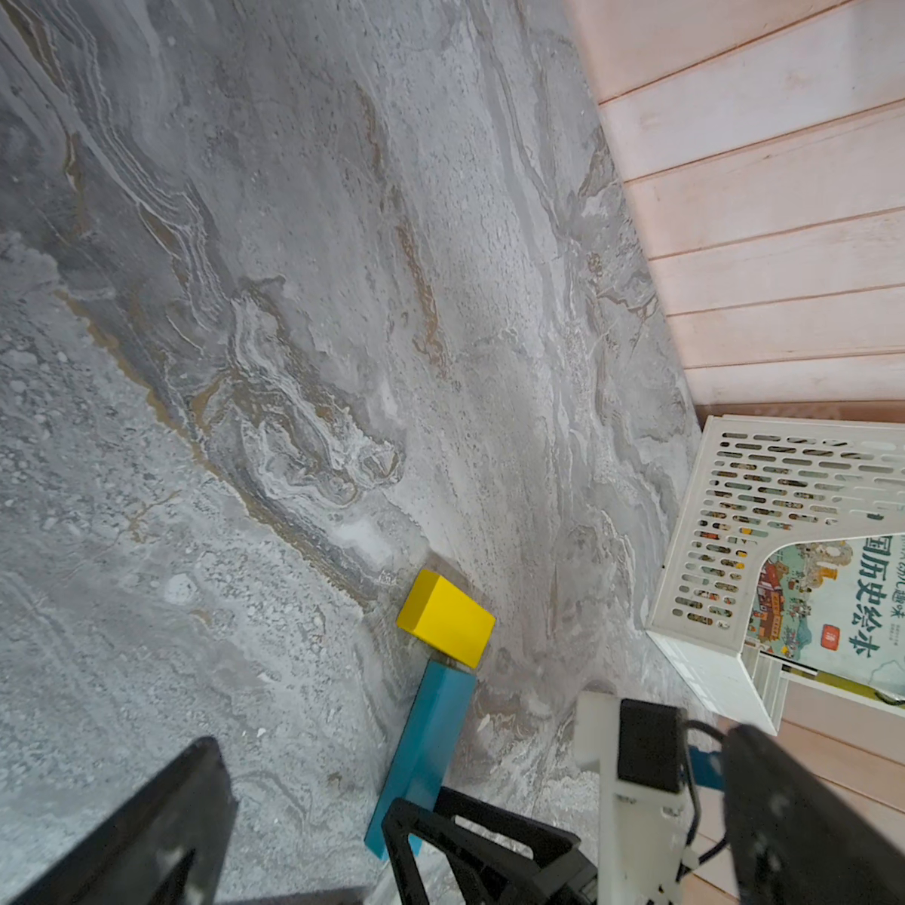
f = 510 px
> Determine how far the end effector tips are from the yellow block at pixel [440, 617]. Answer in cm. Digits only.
17.1
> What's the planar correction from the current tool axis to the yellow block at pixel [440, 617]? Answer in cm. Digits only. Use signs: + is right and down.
-1.8, 9.8
